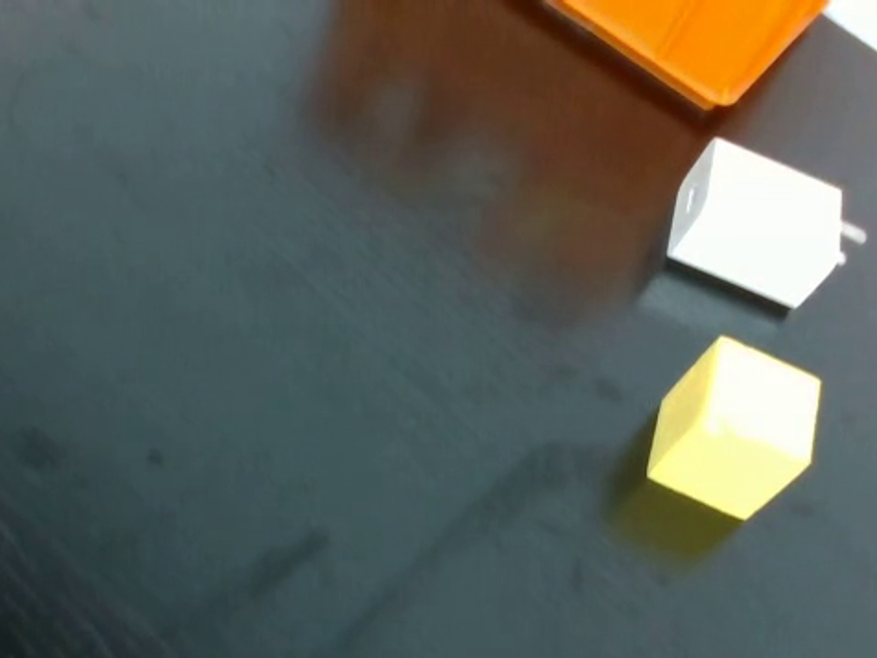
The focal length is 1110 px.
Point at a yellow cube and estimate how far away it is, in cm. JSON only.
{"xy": [736, 424], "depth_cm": 34.1}
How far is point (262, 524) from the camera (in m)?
0.325
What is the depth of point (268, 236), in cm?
38.4
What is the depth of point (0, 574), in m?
0.298
